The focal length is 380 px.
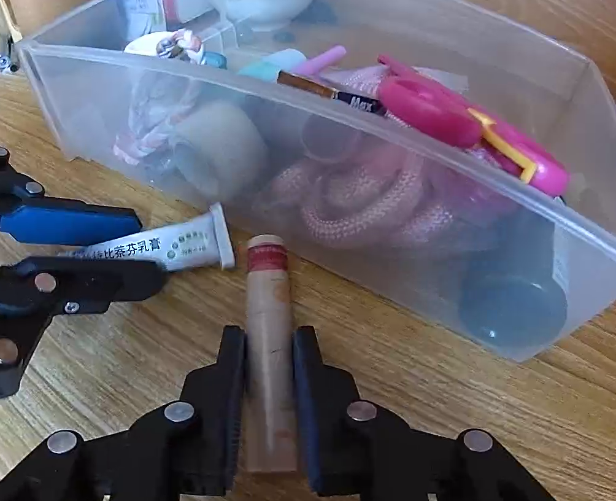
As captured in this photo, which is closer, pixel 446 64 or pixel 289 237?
pixel 289 237

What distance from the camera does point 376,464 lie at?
6.4cm

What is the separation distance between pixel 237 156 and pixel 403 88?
58 millimetres

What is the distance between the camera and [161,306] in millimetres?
135

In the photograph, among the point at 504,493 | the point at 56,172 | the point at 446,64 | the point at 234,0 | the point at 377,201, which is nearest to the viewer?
the point at 504,493

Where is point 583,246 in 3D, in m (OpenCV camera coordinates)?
(0.070, -0.001, 0.077)

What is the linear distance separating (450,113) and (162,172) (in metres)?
0.120

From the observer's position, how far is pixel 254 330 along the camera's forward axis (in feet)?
0.394

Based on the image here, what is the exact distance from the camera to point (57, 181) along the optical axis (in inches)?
6.72

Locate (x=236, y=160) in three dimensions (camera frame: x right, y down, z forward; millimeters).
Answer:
(-23, -30, 121)

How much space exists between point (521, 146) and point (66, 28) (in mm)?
196

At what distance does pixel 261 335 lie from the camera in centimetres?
11.8

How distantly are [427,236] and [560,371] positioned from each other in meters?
0.092

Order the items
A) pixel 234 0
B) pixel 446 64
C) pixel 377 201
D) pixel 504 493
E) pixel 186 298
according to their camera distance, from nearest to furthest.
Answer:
pixel 504 493 → pixel 377 201 → pixel 186 298 → pixel 446 64 → pixel 234 0

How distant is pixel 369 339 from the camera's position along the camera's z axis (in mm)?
133

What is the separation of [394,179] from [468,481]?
0.240 feet

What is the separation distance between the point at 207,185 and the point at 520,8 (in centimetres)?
28.8

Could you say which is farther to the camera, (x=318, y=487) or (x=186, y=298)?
(x=186, y=298)

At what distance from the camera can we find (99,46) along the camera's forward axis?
6.30 inches

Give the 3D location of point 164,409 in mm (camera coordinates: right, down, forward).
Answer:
(-31, 36, 75)

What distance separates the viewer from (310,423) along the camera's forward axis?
0.263 ft

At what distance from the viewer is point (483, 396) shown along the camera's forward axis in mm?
121

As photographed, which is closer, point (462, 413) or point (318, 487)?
point (318, 487)
